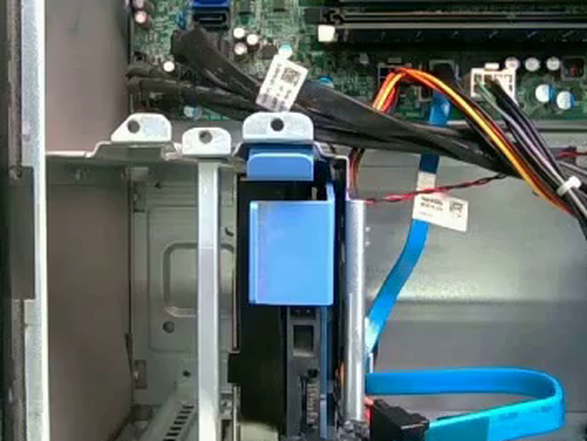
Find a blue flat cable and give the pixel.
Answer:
(523,421)

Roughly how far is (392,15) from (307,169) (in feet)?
0.490

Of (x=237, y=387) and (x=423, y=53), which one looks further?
(x=423, y=53)

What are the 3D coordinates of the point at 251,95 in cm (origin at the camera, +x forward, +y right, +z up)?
(24.0, -1.6, 4.6)

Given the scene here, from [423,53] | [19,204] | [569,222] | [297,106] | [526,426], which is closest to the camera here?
[19,204]

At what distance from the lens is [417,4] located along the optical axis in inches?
11.27

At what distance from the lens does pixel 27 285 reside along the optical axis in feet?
0.511

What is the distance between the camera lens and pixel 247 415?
0.562ft

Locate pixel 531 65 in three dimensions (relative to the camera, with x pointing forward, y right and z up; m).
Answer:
(0.286, 0.103, 0.067)

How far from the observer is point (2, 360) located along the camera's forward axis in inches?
5.98

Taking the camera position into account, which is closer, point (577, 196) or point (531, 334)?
point (577, 196)

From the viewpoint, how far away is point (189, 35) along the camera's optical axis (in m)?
0.259

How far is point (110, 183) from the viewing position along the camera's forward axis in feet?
0.937

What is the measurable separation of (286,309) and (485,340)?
0.183 meters

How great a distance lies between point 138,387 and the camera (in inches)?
12.52

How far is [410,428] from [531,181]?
0.125m

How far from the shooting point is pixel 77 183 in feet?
0.804

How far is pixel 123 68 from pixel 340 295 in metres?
0.167
